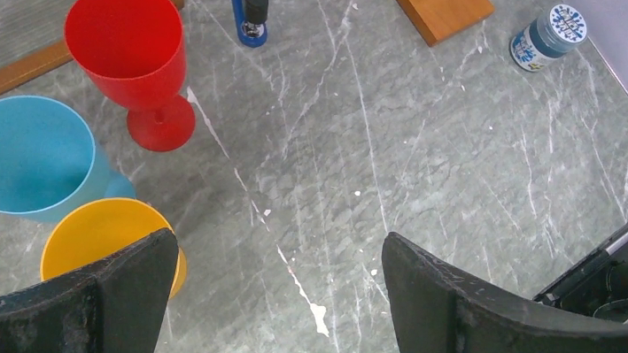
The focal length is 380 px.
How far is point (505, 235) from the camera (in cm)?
49.0
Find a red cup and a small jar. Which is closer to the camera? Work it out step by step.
Red cup: at (124, 22), depth ≈ 31.6 cm
Small jar: at (554, 34), depth ≈ 49.9 cm
Depths: 31.6 < 49.9
Answer: red cup
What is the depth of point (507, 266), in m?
0.481
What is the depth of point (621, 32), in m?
0.611
